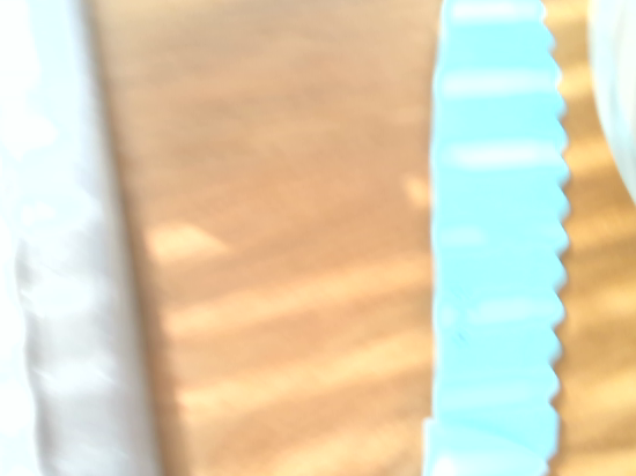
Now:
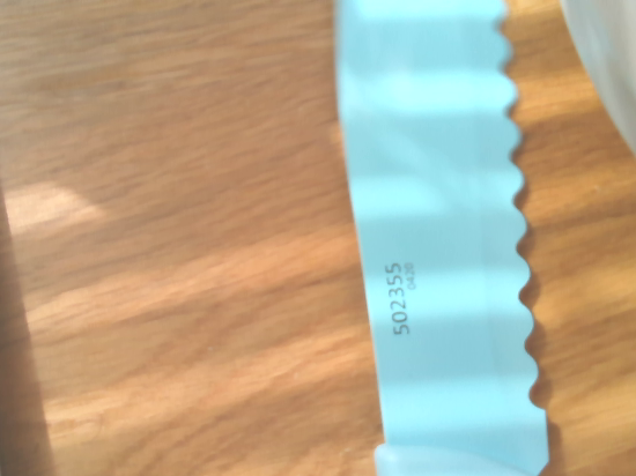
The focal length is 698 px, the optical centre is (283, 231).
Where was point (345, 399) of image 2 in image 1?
[416, 391]
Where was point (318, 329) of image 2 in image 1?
[395, 338]
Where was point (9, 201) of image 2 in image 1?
[153, 238]
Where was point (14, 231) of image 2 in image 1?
[157, 262]
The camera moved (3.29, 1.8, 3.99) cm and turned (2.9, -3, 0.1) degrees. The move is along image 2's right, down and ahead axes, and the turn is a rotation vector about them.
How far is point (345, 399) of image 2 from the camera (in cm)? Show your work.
In image 1: (416, 391)
Lens distortion: small
Without the rotation = (416, 391) rotated by (-2.9, 3, -0.1) degrees = (457, 430)
Parallax in x = 457 − 345 = 112 px
Pixels from centre = 457 − 283 = 174 px
Depth = (focal length × move right − pixels from centre × move ahead) ÷ parallax = (698 × 3.29 − 174 × 3.99) ÷ 112 = (2296.42 − 694.26) ÷ 112 = 1602.16 ÷ 112 = 14.3 cm
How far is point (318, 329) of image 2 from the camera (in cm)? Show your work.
In image 1: (395, 338)
Lens distortion: small
Without the rotation = (395, 338) rotated by (-2.9, 3, -0.1) degrees = (434, 376)
Parallax in x = 434 − 318 = 116 px
Pixels from centre = 434 − 283 = 151 px
Depth = (focal length × move right − pixels from centre × move ahead) ÷ parallax = (698 × 3.29 − 151 × 3.99) ÷ 116 = (2296.42 − 602.49) ÷ 116 = 1693.93 ÷ 116 = 14.6 cm
